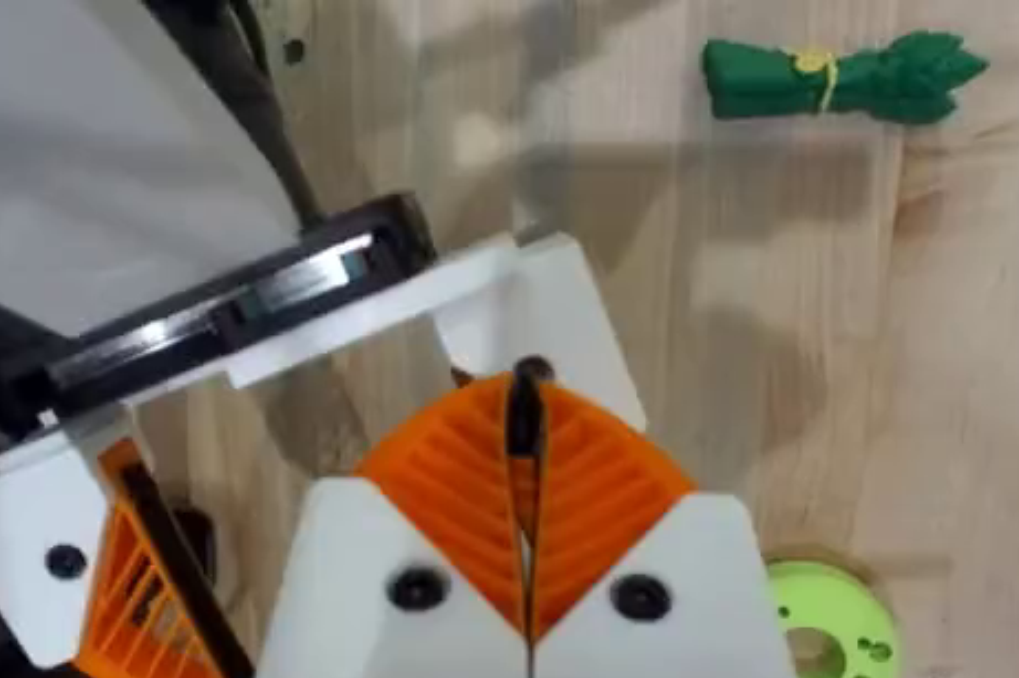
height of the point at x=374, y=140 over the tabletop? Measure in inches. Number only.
0.0
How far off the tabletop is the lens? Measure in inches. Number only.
14.4
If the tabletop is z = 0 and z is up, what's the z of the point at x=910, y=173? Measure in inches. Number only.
0.0
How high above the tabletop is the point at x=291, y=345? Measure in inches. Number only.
7.7
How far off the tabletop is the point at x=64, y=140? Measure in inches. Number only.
9.6
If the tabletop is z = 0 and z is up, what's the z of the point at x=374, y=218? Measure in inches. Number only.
7.4
